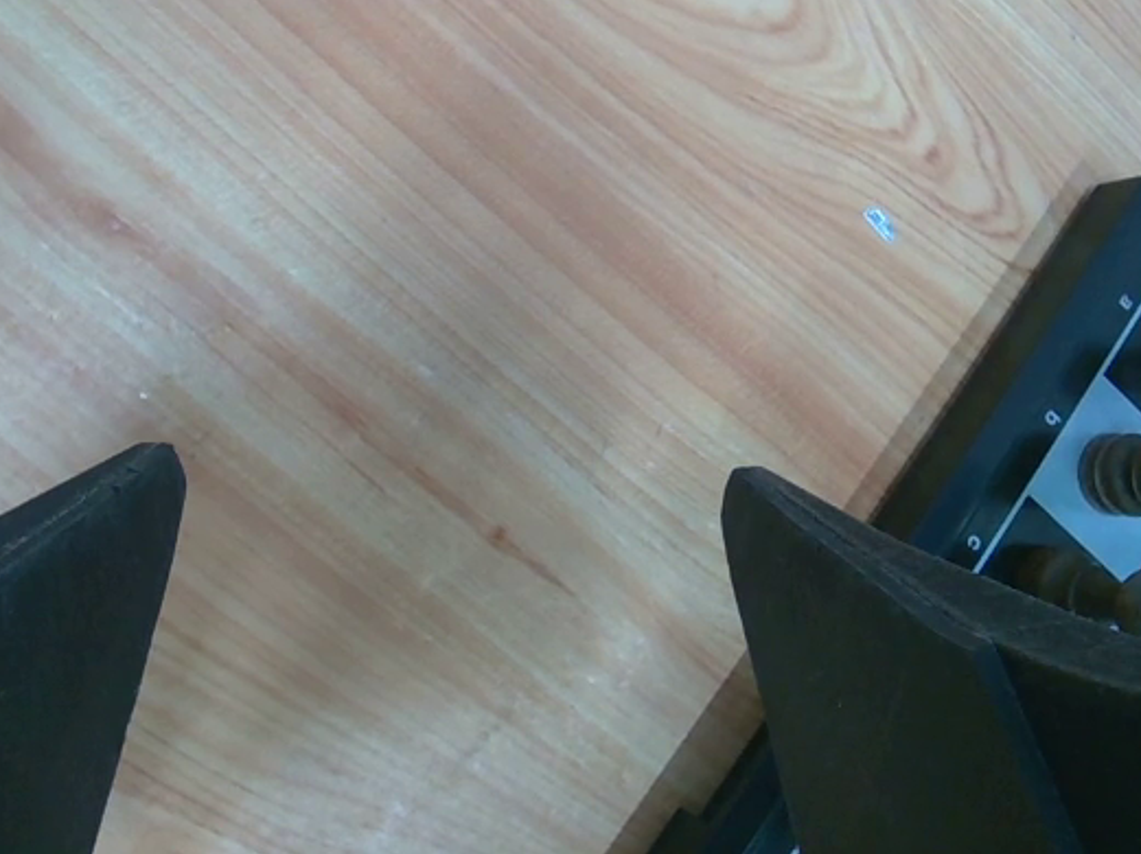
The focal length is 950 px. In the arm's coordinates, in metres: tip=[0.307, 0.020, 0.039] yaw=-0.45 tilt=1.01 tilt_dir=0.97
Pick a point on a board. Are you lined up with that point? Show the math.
Board: pixel (1137, 279)
Where the gripper would land if it went straight down: (414, 480)
Offset right in the image ≈ 0.150 m
Offset up in the image ≈ 0.045 m
Image right, in the arm's axes = (cos(yaw), sin(yaw)) = (cos(-0.45), sin(-0.45)) = (0.900, -0.435)
Image up, in the arm's axes = (-sin(yaw), cos(yaw)) = (0.435, 0.900)
Move = offset right × image right + offset up × image up = 0.150 × (0.900, -0.435) + 0.045 × (0.435, 0.900) = (0.155, -0.025) m
Goal = tip + move = (0.307, 0.020) + (0.155, -0.025) = (0.462, -0.005) m
Distance to move = √(0.155² + (-0.025)²) = 0.157 m
Lined up (within 0.02 m)? 0.157 ≥ 0.02, so no
